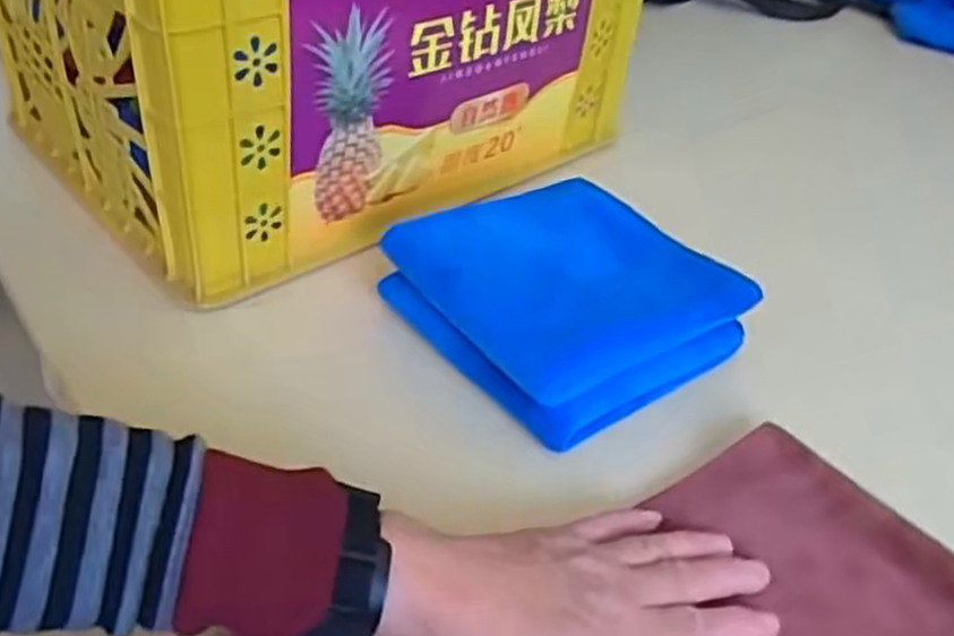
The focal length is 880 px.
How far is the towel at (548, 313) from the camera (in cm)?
56.5
